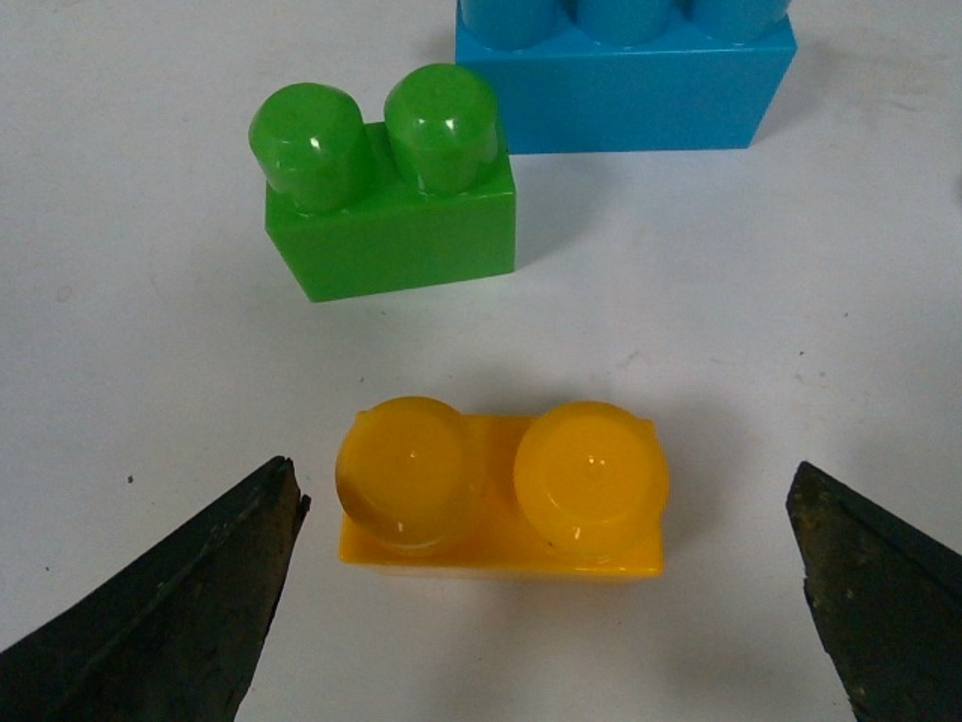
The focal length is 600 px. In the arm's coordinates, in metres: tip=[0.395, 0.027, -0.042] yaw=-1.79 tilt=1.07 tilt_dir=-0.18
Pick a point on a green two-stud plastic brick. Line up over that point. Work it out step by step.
Green two-stud plastic brick: at (393, 203)
Where the gripper would land: (539, 479)
Offset right in the picture ≈ -0.031 m
Offset up in the picture ≈ 0.072 m
Picture right, in the arm's axes = (cos(yaw), sin(yaw)) = (cos(-1.79), sin(-1.79)) = (-0.217, -0.976)
Picture up, in the arm's axes = (-sin(yaw), cos(yaw)) = (0.976, -0.217)
Move = offset right × picture right + offset up × picture up = -0.031 × (-0.217, -0.976) + 0.072 × (0.976, -0.217) = (0.077, 0.015) m
New position = tip + move = (0.395, 0.027) + (0.077, 0.015) = (0.472, 0.042) m
Distance to move = √(0.077² + 0.015²) = 0.078 m
Lined up to begin with (within 0.02 m)? 0.078 ≥ 0.02, so no
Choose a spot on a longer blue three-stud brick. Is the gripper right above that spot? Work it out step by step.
Longer blue three-stud brick: at (624, 77)
Where the gripper would land: (539, 479)
Offset right in the picture ≈ 0.030 m
Offset up in the picture ≈ 0.124 m
Picture right, in the arm's axes = (cos(yaw), sin(yaw)) = (cos(-1.79), sin(-1.79)) = (-0.217, -0.976)
Picture up, in the arm's axes = (-sin(yaw), cos(yaw)) = (0.976, -0.217)
Move = offset right × picture right + offset up × picture up = 0.030 × (-0.217, -0.976) + 0.124 × (0.976, -0.217) = (0.115, -0.056) m
New position = tip + move = (0.395, 0.027) + (0.115, -0.056) = (0.510, -0.029) m
Distance to move = √(0.115² + (-0.056)²) = 0.128 m
Lined up (within 0.02 m)? 0.128 ≥ 0.02, so no
